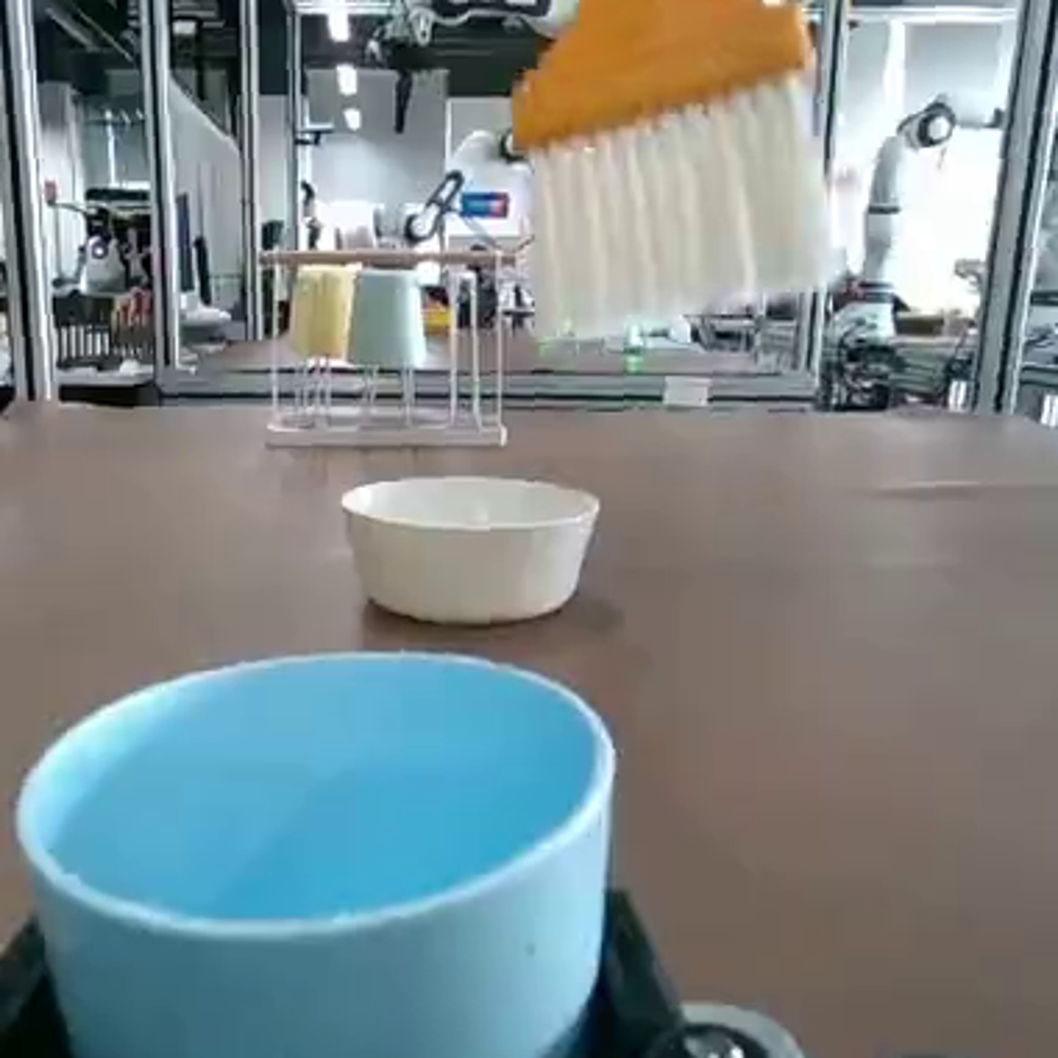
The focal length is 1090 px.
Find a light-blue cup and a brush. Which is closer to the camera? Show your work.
Light-blue cup: at (318, 872), depth ≈ 16.1 cm
Brush: at (664, 121), depth ≈ 32.8 cm
Compare the depths: 16.1 < 32.8
Answer: light-blue cup
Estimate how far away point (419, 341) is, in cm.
101.1
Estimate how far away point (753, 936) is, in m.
0.243
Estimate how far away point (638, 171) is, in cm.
33.5
